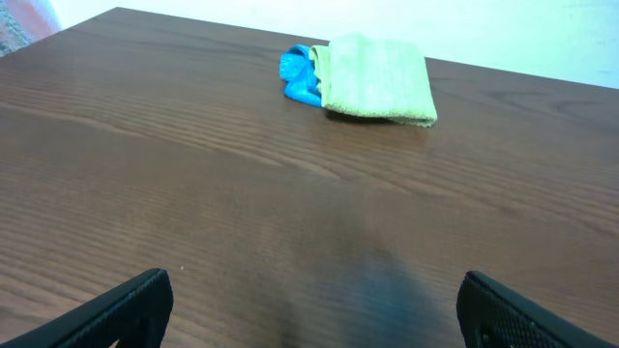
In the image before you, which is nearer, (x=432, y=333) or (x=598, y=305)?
(x=432, y=333)

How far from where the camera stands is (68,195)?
0.939 feet

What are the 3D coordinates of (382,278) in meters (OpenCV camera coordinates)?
(0.056, 0.083, 0.249)

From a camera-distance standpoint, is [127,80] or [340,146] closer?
[340,146]

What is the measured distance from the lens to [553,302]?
0.244 m

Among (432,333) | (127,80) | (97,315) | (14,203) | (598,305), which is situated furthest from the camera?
(127,80)

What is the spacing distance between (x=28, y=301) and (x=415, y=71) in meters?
0.432

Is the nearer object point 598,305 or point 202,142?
point 598,305

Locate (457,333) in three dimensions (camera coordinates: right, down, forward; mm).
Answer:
(104, 114, 222)

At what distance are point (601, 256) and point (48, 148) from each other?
1.803 feet

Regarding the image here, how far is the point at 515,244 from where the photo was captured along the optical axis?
0.282 m

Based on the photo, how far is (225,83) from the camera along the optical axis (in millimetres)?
448

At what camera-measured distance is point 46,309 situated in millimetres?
215

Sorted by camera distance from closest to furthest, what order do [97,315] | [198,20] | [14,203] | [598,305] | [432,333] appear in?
[97,315]
[432,333]
[598,305]
[14,203]
[198,20]

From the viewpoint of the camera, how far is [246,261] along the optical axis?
0.252 meters

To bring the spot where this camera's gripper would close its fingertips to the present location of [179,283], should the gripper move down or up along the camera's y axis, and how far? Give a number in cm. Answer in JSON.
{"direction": "down", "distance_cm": 4.8}

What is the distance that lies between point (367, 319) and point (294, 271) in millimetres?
65

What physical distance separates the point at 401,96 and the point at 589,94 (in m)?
0.366

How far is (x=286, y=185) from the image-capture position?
31.5cm

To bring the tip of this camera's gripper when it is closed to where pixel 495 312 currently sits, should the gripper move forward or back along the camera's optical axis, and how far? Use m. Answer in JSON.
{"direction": "back", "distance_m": 0.019}

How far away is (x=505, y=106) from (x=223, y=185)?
413 mm

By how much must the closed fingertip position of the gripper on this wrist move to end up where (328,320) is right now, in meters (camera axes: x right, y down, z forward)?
(0.013, 0.070, 0.128)

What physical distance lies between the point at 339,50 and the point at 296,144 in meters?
0.129

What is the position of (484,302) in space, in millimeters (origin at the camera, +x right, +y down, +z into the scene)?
(45, 33, 82)

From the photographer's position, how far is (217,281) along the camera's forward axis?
0.783ft

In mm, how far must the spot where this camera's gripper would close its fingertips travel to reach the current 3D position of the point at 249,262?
168

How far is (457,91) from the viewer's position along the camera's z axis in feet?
1.568
